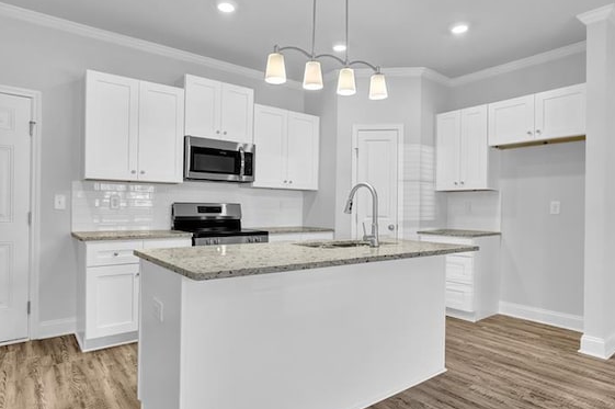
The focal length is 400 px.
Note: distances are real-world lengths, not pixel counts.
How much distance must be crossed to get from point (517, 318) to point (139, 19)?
4.67 metres

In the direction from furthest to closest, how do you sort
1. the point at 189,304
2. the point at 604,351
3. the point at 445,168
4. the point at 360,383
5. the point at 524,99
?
the point at 445,168 > the point at 524,99 > the point at 604,351 > the point at 360,383 > the point at 189,304

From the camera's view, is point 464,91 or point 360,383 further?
point 464,91

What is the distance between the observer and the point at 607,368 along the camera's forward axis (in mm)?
2895

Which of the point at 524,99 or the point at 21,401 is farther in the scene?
the point at 524,99

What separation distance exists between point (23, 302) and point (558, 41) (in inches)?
208

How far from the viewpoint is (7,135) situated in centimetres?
324

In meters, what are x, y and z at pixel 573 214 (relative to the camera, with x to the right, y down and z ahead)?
(2.58, 0.10, 3.89)

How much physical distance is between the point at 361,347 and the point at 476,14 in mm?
2819

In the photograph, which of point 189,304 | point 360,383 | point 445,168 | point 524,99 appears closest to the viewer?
point 189,304

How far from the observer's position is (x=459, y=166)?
14.7ft

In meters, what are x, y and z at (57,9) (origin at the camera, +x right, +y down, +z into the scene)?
(-2.05, -1.60, 3.30)

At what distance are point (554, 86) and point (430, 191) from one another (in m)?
1.60

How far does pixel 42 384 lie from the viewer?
251cm

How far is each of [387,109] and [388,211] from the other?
1184 mm

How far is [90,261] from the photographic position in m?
3.11

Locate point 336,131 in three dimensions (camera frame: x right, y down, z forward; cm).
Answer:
(34, -86, 473)

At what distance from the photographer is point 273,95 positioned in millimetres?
4914

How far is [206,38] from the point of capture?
12.5 feet

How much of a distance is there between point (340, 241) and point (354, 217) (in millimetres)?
1955

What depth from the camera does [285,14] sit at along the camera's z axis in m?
3.37

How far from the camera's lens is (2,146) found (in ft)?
10.6
